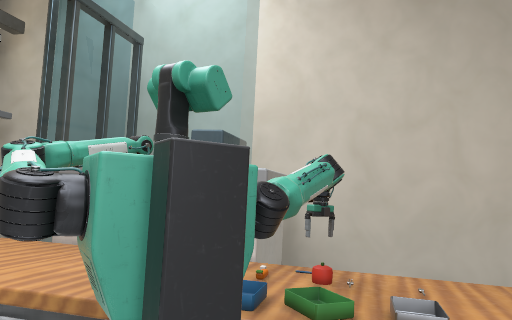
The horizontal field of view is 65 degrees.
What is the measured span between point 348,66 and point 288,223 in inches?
50.58

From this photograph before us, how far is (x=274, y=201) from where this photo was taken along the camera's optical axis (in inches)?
37.18

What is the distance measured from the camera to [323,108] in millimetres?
3114

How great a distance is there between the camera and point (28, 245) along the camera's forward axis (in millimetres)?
2223

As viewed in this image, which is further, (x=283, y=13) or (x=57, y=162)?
(x=283, y=13)

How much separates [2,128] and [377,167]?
3441 mm

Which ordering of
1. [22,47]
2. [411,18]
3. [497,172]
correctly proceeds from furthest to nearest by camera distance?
[22,47] → [411,18] → [497,172]

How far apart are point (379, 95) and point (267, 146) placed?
927mm

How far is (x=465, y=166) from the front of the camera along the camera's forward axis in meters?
2.831

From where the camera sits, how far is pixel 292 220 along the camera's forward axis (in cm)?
309.7

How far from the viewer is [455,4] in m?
2.941

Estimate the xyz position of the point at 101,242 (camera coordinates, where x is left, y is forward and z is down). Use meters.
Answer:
(0.263, 0.689, 0.140)

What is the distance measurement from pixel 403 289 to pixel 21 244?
199.0cm

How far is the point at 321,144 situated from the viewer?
309.3 centimetres

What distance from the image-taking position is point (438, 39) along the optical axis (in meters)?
2.949

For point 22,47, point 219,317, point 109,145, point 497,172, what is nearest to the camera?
point 219,317

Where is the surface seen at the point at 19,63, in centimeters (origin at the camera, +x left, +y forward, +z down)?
(226.3, 387.6, -92.3)

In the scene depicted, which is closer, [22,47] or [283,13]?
[283,13]

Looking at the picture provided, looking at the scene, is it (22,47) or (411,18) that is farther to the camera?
(22,47)

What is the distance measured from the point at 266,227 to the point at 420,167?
226.2 centimetres

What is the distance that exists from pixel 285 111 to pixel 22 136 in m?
2.498

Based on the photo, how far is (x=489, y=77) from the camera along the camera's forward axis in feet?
9.326

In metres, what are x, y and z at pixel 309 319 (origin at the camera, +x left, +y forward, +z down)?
(-0.154, 1.168, 0.460)
